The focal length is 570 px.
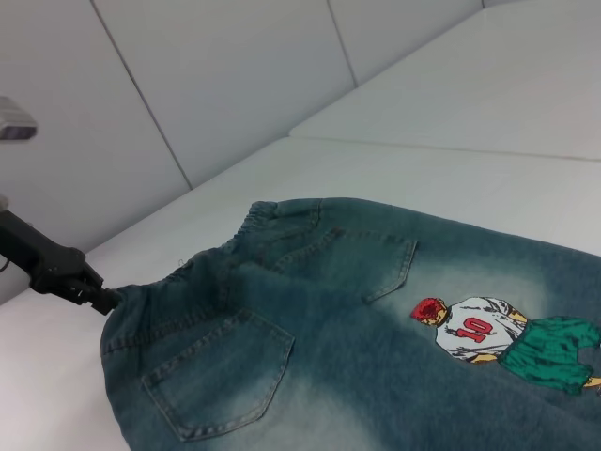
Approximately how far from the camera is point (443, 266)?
0.486 metres

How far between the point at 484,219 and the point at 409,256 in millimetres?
83

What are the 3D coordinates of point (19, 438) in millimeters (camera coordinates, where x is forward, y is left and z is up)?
(521, 261, -191)

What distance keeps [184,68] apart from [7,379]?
540 millimetres

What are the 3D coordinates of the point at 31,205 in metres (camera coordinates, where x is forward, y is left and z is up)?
(0.867, 0.415, 0.035)

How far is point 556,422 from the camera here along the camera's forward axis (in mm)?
310

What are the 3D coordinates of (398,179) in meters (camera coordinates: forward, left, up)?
(0.685, -0.111, 0.058)

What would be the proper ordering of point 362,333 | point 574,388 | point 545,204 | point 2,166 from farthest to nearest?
point 2,166, point 545,204, point 362,333, point 574,388

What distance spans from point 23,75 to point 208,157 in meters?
0.306

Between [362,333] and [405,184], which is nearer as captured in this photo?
[362,333]

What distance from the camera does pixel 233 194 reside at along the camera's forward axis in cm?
87.0

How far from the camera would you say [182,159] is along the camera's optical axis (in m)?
0.971

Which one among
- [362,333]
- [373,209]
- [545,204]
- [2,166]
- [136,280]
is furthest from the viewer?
[2,166]

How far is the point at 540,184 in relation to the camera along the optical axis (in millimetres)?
552

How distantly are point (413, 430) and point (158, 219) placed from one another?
2.138ft

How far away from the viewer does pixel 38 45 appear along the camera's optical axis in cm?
81.9

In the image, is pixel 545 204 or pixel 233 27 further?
pixel 233 27

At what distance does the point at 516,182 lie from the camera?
0.571 m

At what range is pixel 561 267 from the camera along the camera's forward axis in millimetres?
428

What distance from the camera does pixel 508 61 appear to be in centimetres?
89.4

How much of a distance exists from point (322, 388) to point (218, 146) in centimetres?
66.5

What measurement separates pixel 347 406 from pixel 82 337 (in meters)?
0.385

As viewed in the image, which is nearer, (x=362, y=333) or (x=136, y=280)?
(x=362, y=333)
